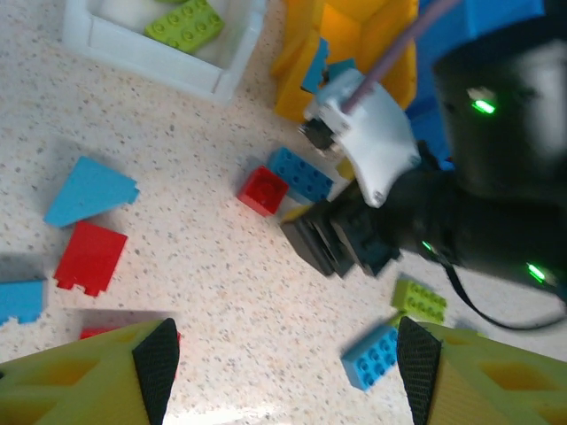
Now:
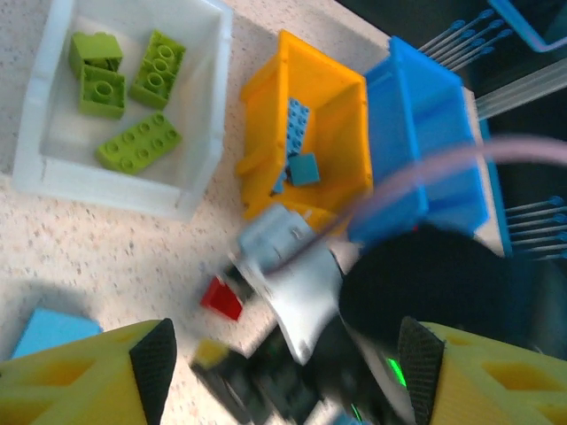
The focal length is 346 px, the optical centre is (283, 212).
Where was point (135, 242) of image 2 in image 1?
[176, 126]
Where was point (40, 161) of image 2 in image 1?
[87, 16]
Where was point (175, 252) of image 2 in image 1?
[214, 143]
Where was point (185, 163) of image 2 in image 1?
[227, 49]
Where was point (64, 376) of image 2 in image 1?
on the gripper
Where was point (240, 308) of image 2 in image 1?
[273, 202]
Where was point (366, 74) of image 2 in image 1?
out of view
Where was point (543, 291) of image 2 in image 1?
moved
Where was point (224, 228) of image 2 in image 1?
[263, 129]
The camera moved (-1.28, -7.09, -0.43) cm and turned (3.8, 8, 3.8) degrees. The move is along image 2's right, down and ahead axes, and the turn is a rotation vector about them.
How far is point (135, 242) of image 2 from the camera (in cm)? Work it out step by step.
In image 1: (176, 126)
Lens distortion: small
Without the rotation = (176, 126) rotated by (-3.8, -8, -3.8) degrees = (117, 155)
Shift in y = 155 - 242 = -87 px
Pixels from centre = 155 - 212 = -57 px
Depth = (focal length × move down - pixels from centre × move ahead) / shift = (346 × (-7.09) - (-57) × (-0.43)) / (-87) = (-2453.14 - 24.51) / (-87) = -2477.65 / (-87) = 28.5 cm
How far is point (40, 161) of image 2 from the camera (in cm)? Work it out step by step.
In image 1: (87, 16)
Lens distortion: small
Without the rotation = (87, 16) rotated by (-3.8, -8, -3.8) degrees = (13, 44)
Shift in y = 44 - 161 = -117 px
Pixels from centre = 44 - 212 = -168 px
Depth = (focal length × move down - pixels from centre × move ahead) / shift = (346 × (-7.09) - (-168) × (-0.43)) / (-117) = (-2453.14 - 72.24) / (-117) = -2525.38 / (-117) = 21.6 cm
